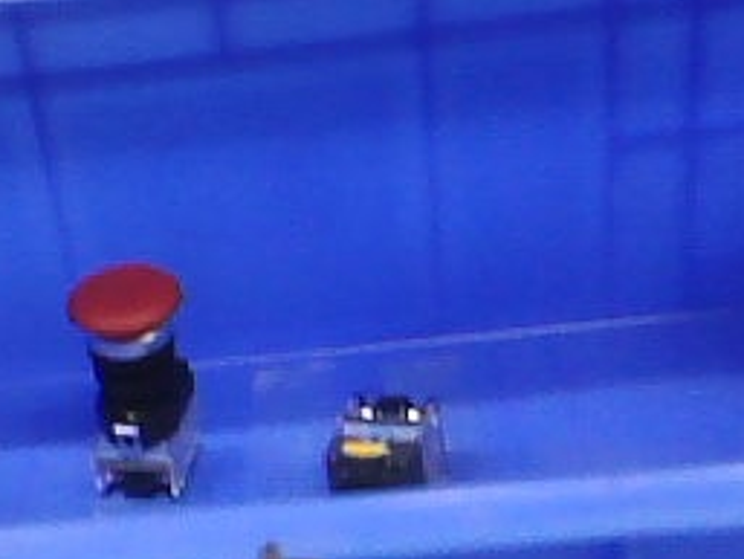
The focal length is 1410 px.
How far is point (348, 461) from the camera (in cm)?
43.1
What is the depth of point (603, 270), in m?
0.523
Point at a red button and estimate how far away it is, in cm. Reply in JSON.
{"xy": [131, 299], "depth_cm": 45.1}
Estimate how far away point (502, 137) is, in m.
0.499
